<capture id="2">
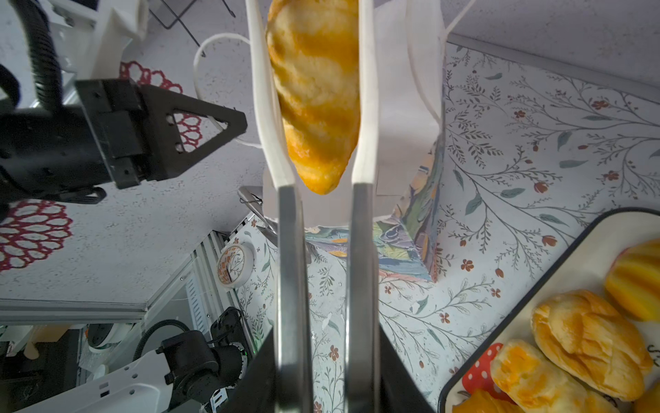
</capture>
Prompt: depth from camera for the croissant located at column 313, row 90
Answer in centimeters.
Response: 10.6 cm

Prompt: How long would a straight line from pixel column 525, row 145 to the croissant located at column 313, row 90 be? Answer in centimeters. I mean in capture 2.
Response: 41.7 cm

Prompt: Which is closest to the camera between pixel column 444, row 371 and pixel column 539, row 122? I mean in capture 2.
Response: Pixel column 444, row 371

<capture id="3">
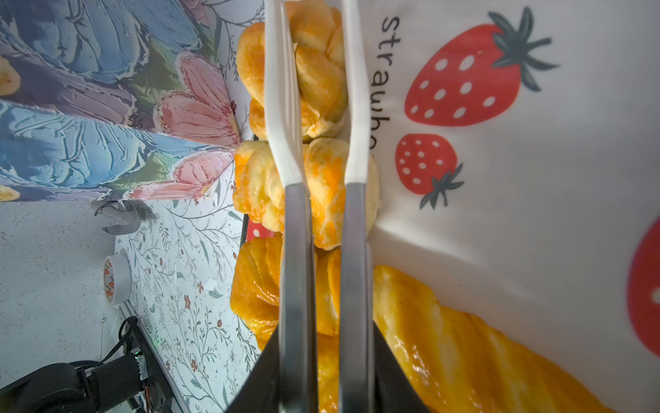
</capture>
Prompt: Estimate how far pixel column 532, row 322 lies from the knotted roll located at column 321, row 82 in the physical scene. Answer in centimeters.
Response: 15.2 cm

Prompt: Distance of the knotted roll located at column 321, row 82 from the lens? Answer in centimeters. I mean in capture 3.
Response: 12.7 cm

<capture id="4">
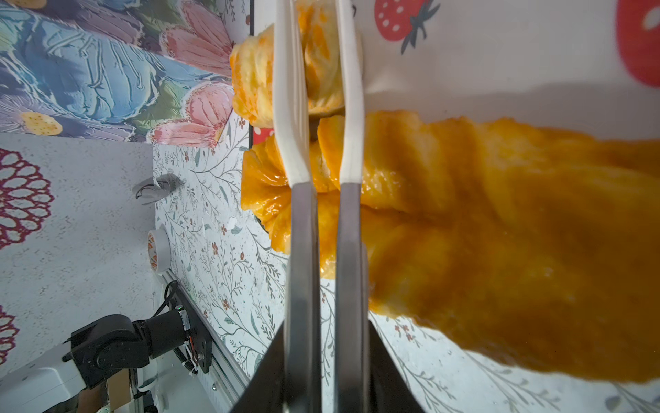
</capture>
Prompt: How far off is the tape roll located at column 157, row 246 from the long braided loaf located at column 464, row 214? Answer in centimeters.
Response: 59.2 cm

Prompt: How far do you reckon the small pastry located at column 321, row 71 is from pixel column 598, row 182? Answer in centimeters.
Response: 11.4 cm

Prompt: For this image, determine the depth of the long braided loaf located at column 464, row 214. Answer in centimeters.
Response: 8.8 cm

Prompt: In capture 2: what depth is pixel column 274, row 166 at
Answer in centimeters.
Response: 7.9 cm

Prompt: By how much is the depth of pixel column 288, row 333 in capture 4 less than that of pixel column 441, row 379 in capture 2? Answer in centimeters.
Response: 24.3 cm

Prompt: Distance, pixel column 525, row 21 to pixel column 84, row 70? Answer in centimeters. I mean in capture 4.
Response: 28.9 cm

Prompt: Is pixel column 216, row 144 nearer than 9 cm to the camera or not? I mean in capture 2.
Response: No

